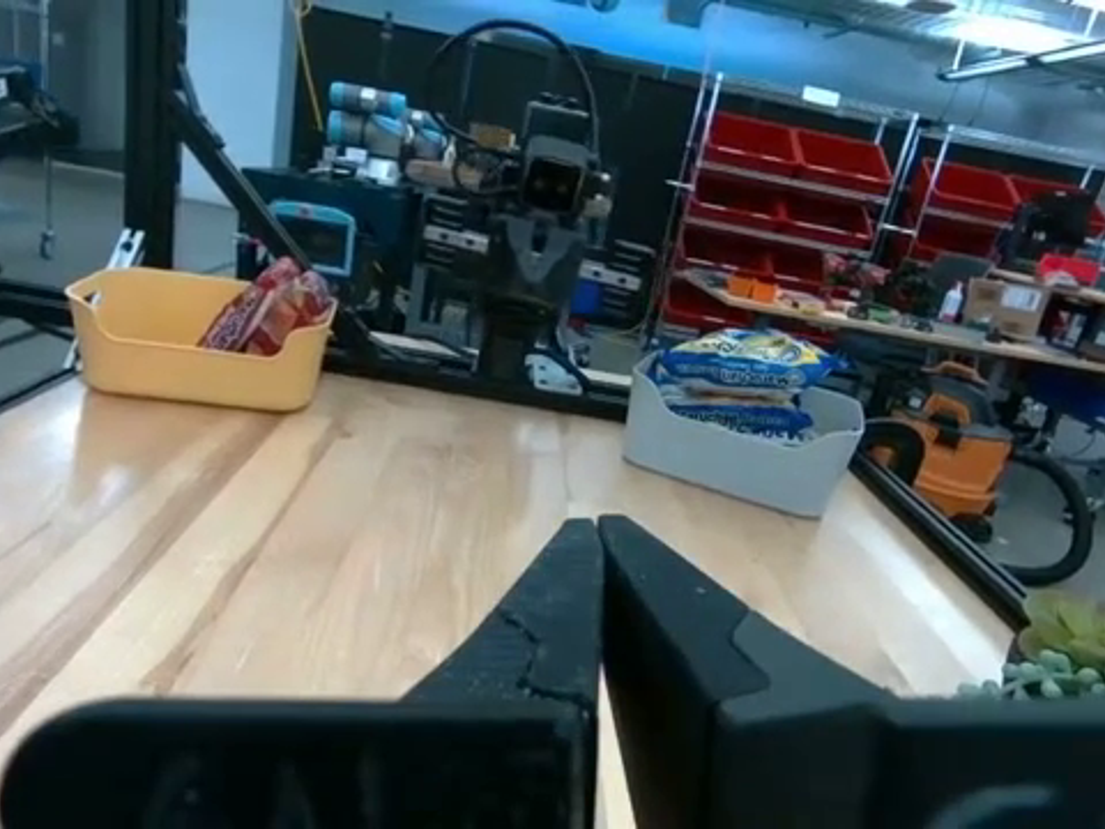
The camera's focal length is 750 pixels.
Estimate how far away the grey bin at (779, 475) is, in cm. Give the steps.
Actual span ~ 18.0 cm
Edge pixels: (627, 416), (849, 459)
Span in pixels = sqrt((849 - 627)**2 + (459 - 416)**2) = 226 px
Depth = focal length * actual span / span in pixels = 750 * 18.0 / 226 = 59.7 cm
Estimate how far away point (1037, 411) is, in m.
3.541
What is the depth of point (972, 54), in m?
4.455
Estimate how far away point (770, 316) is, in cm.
316.6
